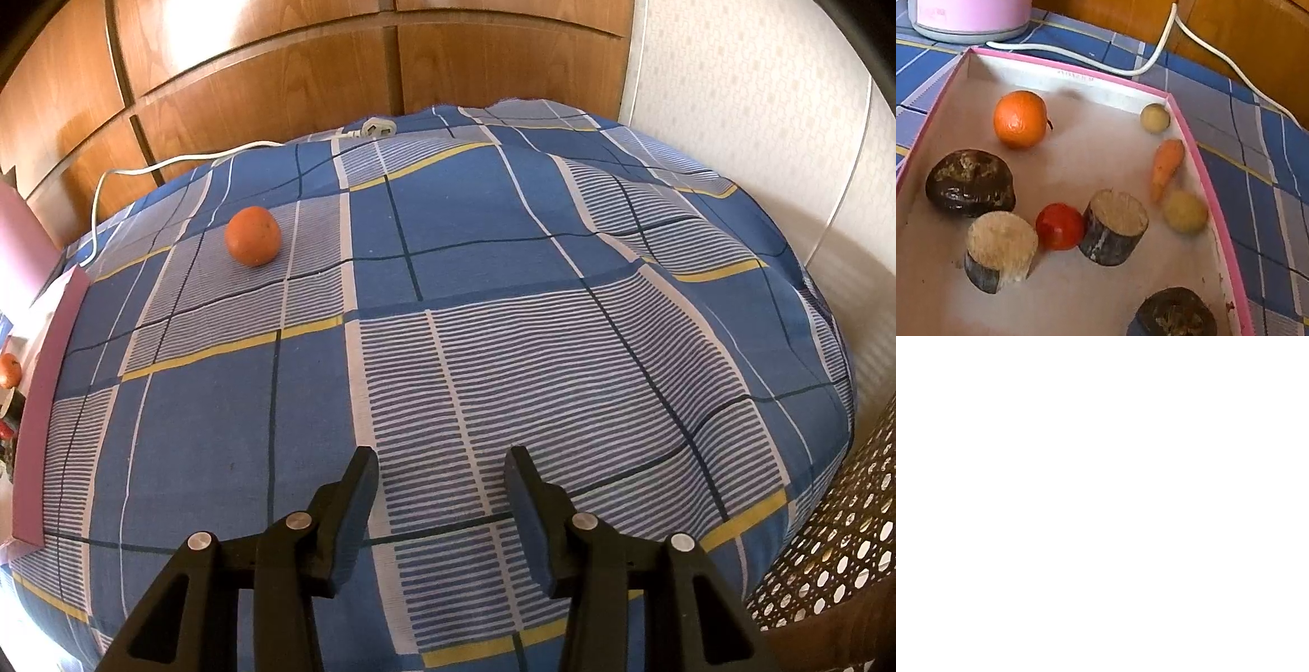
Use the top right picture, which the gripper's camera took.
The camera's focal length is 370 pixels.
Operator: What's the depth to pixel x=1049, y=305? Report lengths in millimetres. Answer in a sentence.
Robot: The estimated depth of pixel x=1049, y=305 from the camera is 168 mm.
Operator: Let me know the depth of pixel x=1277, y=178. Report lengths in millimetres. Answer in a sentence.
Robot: Along the camera's viewing axis, pixel x=1277, y=178 is 365 mm out.
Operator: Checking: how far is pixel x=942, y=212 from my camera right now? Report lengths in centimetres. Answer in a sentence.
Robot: In this image, the depth of pixel x=942, y=212 is roughly 18.6 cm.
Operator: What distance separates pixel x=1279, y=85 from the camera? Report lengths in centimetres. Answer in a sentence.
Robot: The range from the camera to pixel x=1279, y=85 is 51.8 cm.
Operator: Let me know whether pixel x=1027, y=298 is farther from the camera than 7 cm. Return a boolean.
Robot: true
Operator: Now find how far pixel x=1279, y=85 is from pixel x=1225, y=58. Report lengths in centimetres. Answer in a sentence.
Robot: The estimated distance from pixel x=1279, y=85 to pixel x=1225, y=58 is 12.6 cm.
